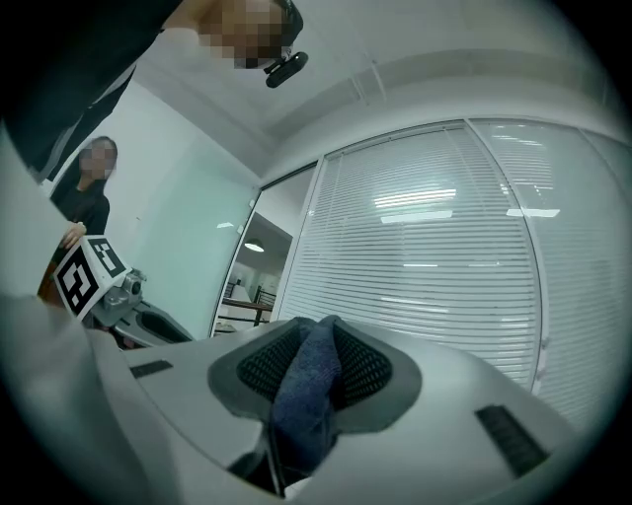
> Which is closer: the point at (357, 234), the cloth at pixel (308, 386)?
The cloth at pixel (308, 386), by the look of it.
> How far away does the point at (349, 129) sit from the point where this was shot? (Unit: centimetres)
Estimated at 115.0 centimetres.
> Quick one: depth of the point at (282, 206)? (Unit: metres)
Estimated at 2.237 metres.
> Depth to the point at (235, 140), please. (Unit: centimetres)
152.0 centimetres.
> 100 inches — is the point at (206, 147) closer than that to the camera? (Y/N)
Y
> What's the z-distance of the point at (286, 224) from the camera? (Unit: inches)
That's 92.3 inches.
